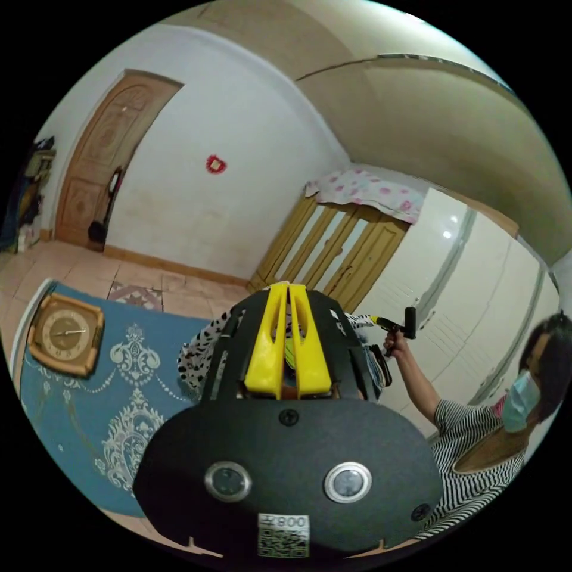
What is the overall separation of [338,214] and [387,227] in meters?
0.75

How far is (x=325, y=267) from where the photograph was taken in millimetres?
2204

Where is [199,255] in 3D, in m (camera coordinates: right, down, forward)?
(-1.312, -0.531, 2.251)

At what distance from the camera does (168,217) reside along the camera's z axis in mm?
1666

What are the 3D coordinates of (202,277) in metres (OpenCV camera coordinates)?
(-1.365, -0.210, 2.447)

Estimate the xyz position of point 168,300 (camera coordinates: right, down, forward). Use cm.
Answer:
(-136.2, 10.0, 162.4)

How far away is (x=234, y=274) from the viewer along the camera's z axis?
2864mm

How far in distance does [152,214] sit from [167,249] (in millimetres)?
533

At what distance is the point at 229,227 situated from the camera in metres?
2.27

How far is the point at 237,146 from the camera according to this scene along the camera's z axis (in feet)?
5.23

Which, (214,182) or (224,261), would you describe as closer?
(214,182)

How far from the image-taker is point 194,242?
2.09 meters

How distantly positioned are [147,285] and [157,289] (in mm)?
132

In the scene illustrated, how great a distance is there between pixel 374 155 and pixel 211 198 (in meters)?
2.70

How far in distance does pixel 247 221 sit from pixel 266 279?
1010 millimetres

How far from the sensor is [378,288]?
5.391ft

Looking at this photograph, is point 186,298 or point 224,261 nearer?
point 186,298

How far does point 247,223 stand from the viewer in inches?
94.60

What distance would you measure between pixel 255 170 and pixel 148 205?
4.819 ft

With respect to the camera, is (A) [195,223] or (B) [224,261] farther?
(B) [224,261]

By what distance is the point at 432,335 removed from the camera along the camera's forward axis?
119.3 centimetres
